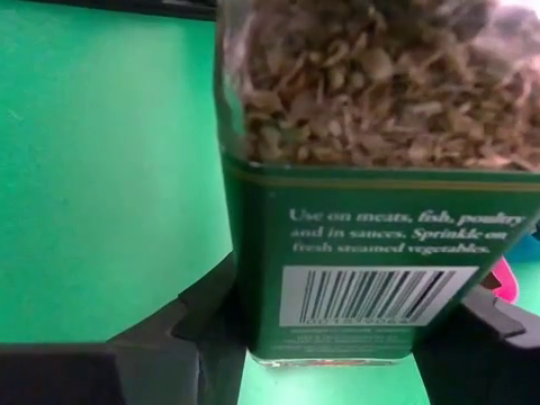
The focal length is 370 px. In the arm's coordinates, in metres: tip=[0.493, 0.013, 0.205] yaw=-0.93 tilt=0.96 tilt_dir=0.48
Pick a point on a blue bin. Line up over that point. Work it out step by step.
Blue bin: at (529, 251)
Going straight down, the gripper lands at: (245, 373)
Error right in the picture ≈ 0.256 m
Error up in the picture ≈ 0.107 m
Picture right, in the arm's axes = (cos(yaw), sin(yaw)) = (cos(-0.93), sin(-0.93)) = (0.598, -0.802)
Picture up, in the arm's axes = (-sin(yaw), cos(yaw)) = (0.802, 0.598)
Move = error right · picture right + error up · picture up = 0.256 · (0.598, -0.802) + 0.107 · (0.802, 0.598) = (0.239, -0.141) m
New position = tip + move = (0.493, 0.013) + (0.239, -0.141) = (0.732, -0.128) m
Length of the move = √(0.239² + (-0.141)²) = 0.277 m
Already lined up (within 0.02 m)? 0.277 ≥ 0.02, so no
